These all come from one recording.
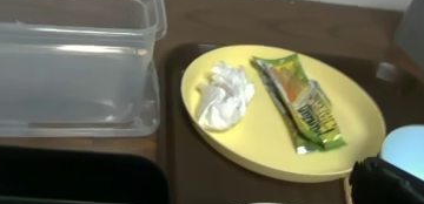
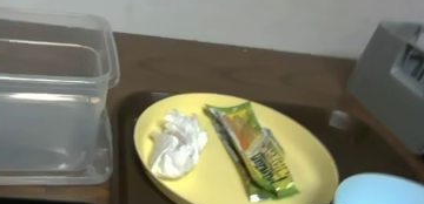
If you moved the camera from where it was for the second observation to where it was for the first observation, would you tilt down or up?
Down
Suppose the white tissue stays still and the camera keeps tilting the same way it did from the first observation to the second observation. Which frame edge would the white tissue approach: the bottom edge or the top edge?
The bottom edge
